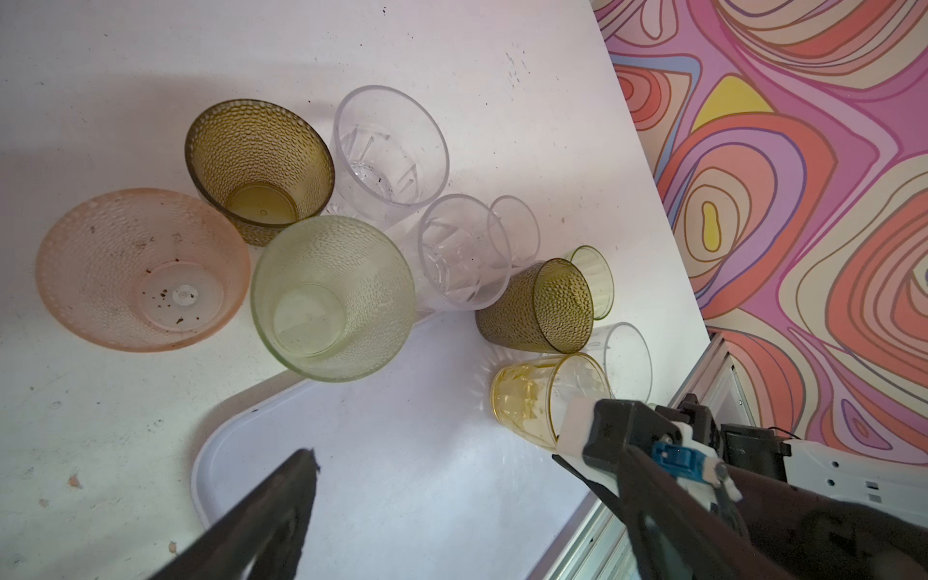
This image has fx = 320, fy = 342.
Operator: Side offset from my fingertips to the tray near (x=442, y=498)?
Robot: 0.019 m to the left
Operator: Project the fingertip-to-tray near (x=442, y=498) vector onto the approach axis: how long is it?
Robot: 0.117 m
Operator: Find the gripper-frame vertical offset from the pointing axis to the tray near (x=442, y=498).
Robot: 0.200 m down
